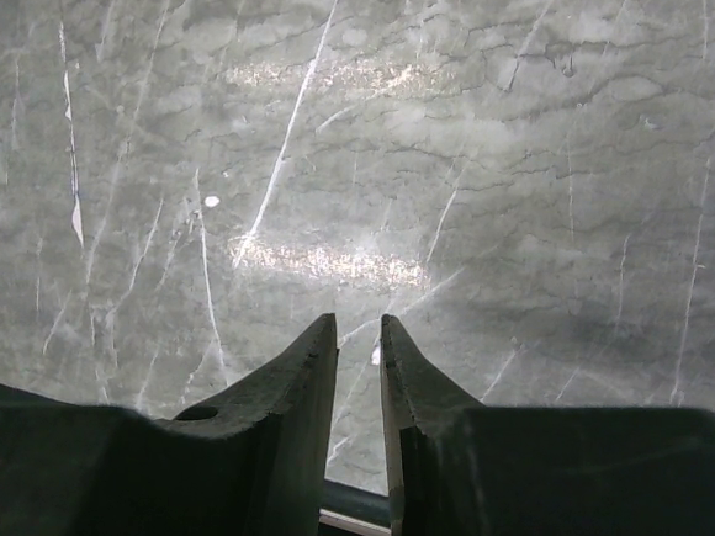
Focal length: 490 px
the bench @ x=488, y=159 depth value - 18.2 centimeters
the point at x=338, y=407/the point at x=282, y=412 farther from lens - the point at x=338, y=407
the point at x=282, y=141 depth - 21.0 centimeters
the bench @ x=488, y=159 to the point at x=397, y=74 straight line - 4.8 centimeters
the point at x=582, y=261 z-depth - 17.9 centimeters
the point at x=437, y=205 depth estimate - 19.3 centimeters
